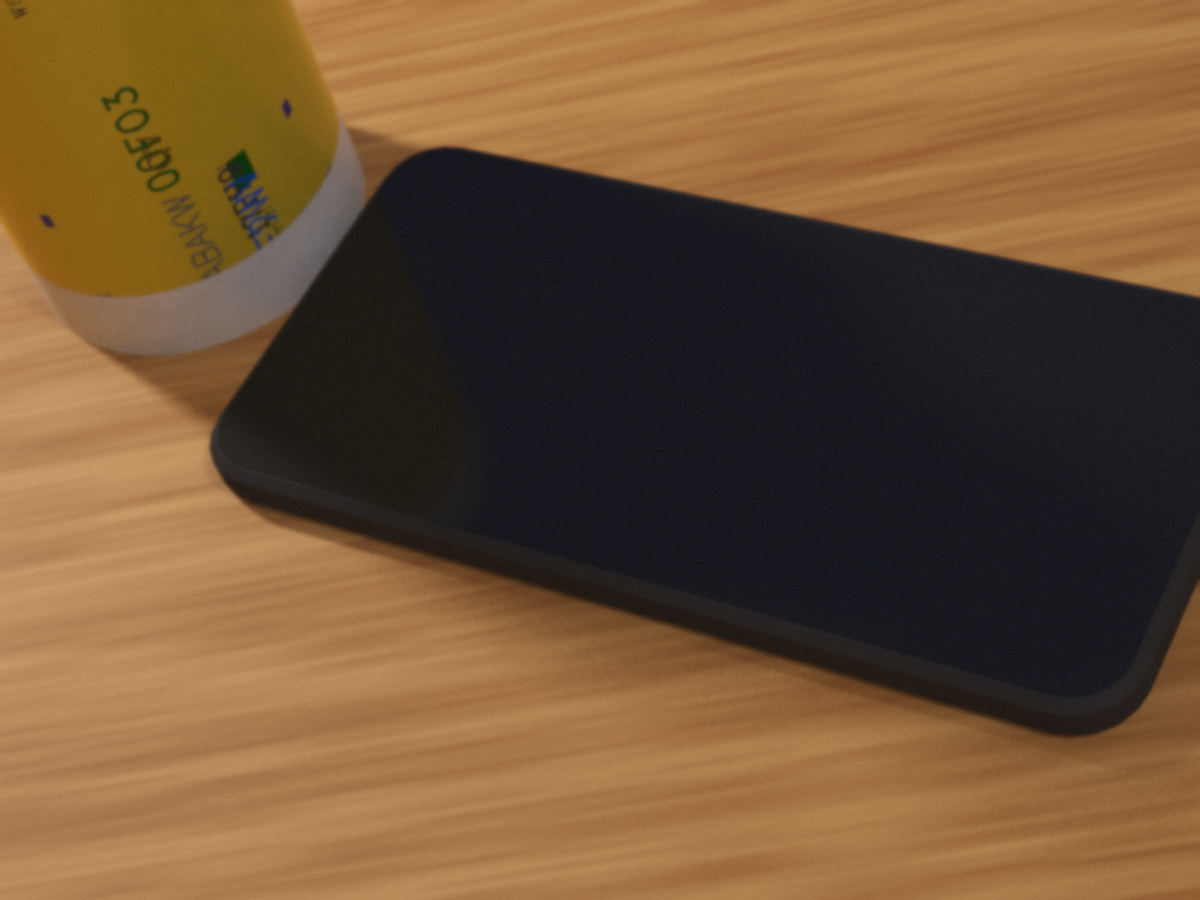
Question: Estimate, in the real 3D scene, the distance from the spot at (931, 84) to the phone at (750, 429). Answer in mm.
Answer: Approximately 83 mm.

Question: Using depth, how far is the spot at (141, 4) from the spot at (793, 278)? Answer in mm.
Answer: roughly 108 mm

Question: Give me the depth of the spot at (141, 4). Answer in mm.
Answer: Its depth is about 386 mm.

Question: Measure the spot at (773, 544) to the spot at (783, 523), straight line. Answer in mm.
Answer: Approximately 4 mm.

